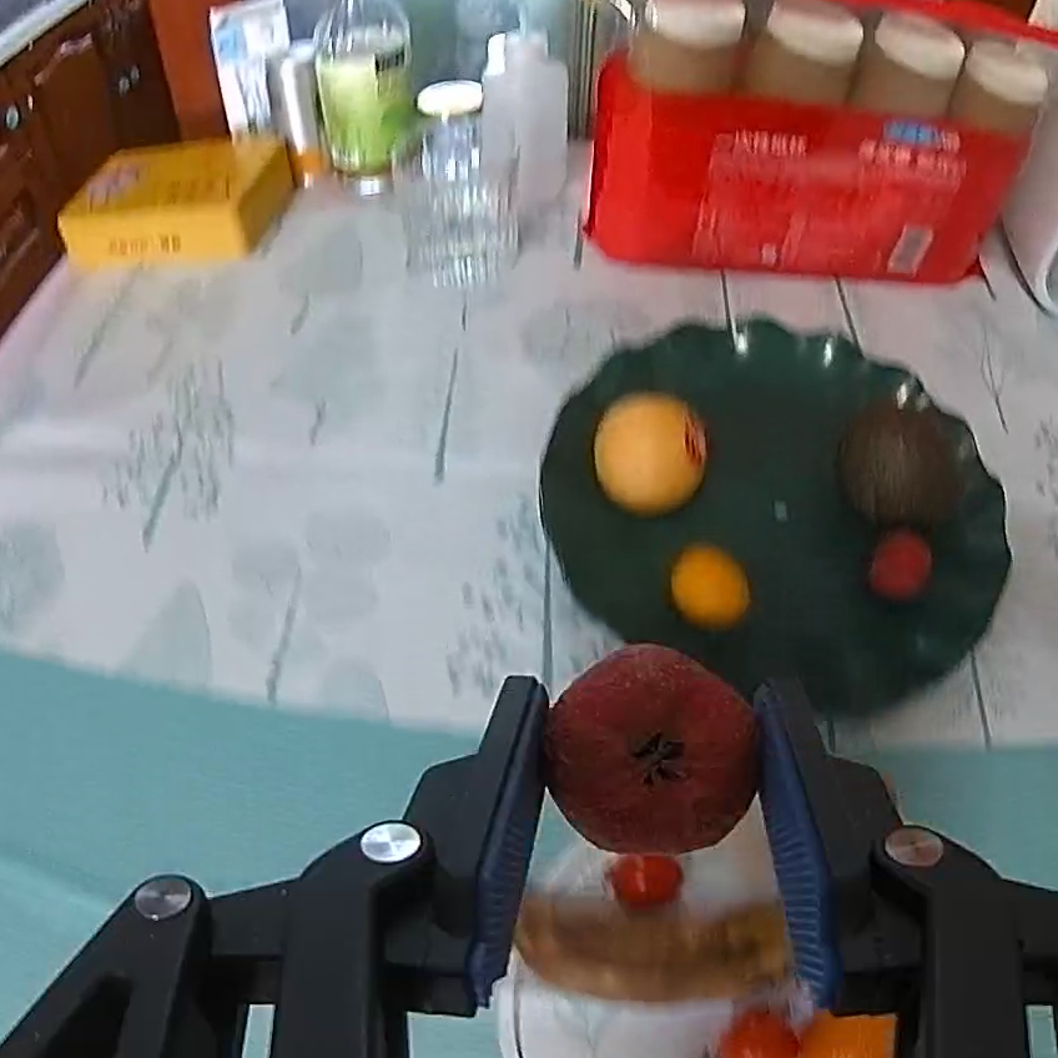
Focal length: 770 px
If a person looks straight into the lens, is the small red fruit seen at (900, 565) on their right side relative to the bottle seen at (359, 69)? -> no
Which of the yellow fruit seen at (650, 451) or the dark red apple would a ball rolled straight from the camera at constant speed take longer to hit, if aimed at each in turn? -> the yellow fruit
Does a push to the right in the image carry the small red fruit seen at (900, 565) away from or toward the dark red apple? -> away from
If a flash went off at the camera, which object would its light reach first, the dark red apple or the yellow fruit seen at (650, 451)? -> the dark red apple
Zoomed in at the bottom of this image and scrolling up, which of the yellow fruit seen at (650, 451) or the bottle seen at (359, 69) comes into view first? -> the yellow fruit
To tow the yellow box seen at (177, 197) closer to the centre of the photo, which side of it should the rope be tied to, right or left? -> right
